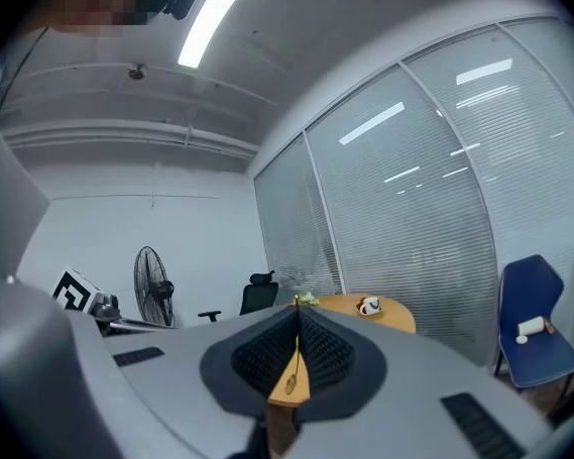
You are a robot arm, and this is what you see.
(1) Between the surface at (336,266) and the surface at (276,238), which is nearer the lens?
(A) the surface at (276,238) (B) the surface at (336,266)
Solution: (B) the surface at (336,266)
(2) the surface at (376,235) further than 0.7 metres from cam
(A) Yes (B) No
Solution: (A) Yes
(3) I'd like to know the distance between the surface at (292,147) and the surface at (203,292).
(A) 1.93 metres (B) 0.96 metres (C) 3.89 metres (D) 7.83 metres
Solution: (A) 1.93 metres
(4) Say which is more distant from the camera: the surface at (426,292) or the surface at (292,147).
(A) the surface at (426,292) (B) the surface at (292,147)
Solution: (B) the surface at (292,147)
